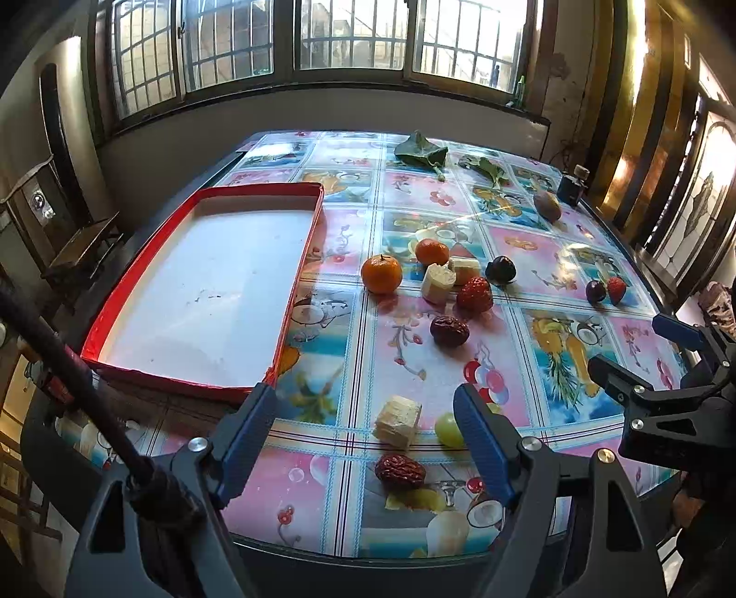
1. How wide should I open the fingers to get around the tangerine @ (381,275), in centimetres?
Around 4 cm
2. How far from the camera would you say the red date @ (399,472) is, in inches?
Around 5 in
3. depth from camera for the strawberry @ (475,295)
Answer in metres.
Around 0.23 m
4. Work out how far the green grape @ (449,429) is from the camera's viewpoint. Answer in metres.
Around 0.16 m
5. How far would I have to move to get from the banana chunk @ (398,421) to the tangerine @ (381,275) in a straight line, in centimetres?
Around 13 cm
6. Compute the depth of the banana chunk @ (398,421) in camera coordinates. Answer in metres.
Around 0.15 m
